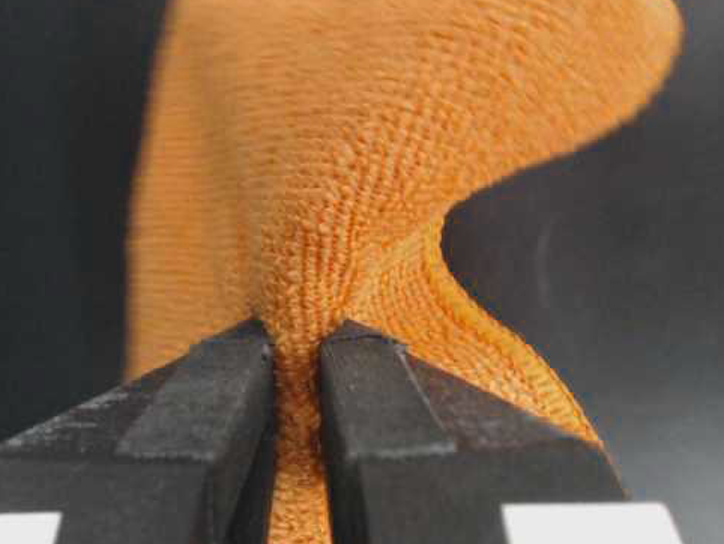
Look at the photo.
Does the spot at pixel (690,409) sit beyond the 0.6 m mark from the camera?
No.

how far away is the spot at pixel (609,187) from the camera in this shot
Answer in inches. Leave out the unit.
10.8

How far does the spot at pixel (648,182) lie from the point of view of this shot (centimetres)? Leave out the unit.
27.4

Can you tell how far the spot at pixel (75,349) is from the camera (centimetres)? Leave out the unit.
25.5

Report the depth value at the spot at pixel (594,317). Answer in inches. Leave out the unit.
10.9

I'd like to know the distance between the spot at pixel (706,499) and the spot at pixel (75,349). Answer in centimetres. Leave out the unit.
18.8

